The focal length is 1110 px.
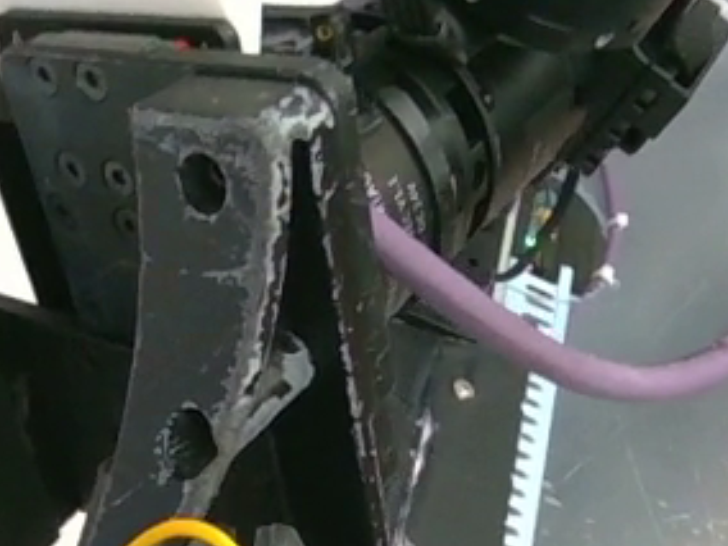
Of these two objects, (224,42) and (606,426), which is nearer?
(224,42)

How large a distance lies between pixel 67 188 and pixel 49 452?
6.4cm

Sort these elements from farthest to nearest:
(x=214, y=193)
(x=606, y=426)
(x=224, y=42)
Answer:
(x=606, y=426) → (x=224, y=42) → (x=214, y=193)

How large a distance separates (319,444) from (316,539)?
2.0cm

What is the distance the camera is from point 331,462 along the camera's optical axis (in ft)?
0.518

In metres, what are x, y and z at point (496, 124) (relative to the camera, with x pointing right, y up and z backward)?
(0.025, 0.028, -0.221)

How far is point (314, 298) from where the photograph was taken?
0.144 m

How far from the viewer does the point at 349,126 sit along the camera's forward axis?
0.449 feet

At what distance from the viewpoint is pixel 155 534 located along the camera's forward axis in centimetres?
13.7

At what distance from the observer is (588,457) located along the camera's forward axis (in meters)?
0.582

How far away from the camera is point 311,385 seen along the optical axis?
0.498ft

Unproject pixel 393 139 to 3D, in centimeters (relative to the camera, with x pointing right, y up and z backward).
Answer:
(0.5, 2.3, -20.0)

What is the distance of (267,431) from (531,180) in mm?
113

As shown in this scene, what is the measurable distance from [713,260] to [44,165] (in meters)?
0.594

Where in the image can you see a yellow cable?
[183,531]

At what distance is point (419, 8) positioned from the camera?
0.210m

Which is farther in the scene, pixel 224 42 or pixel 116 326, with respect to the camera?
pixel 116 326

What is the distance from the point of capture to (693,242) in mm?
706
